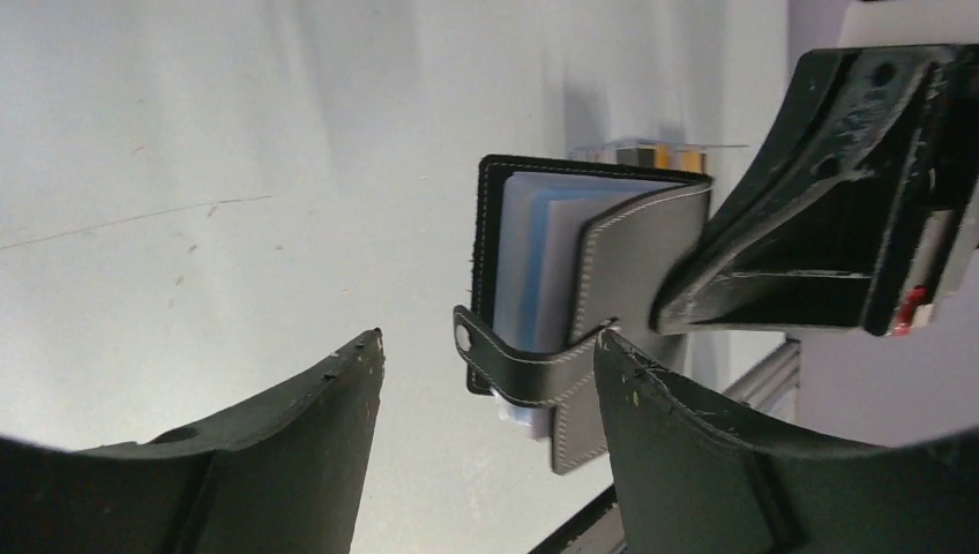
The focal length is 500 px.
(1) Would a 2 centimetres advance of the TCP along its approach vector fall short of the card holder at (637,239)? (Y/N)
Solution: Y.
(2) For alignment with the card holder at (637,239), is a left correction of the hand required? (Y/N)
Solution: N.
